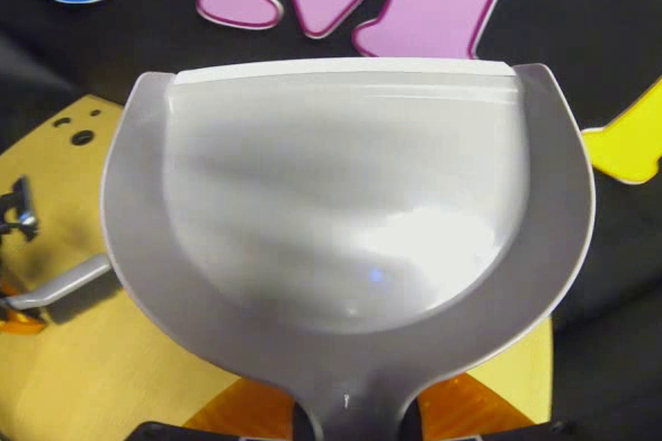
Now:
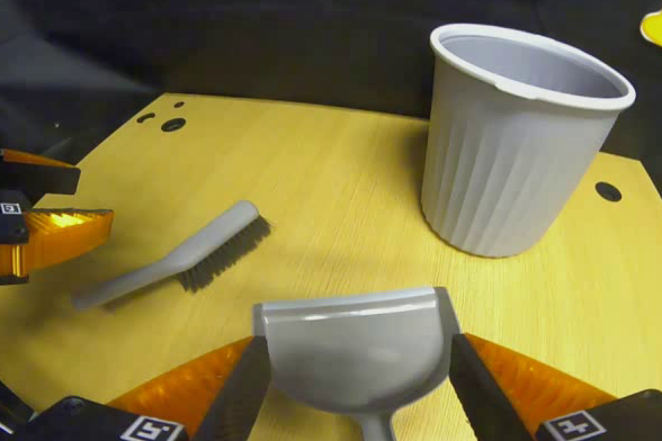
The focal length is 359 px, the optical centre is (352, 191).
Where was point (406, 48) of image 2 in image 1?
hidden
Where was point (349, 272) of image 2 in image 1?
hidden
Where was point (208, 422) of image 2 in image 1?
on the gripper
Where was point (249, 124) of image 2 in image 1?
hidden
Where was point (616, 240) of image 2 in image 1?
hidden
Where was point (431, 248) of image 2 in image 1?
hidden
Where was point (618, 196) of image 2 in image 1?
hidden
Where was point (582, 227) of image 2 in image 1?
hidden
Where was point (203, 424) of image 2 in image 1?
on the gripper
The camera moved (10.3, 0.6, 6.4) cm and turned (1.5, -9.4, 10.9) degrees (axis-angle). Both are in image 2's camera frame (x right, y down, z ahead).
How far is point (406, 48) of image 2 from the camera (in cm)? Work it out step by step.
Match in image 1: hidden, so can't triangulate
Depth: about 45.3 cm
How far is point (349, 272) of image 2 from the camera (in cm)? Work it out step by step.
Match in image 1: hidden, so can't triangulate
Depth: about 37.5 cm
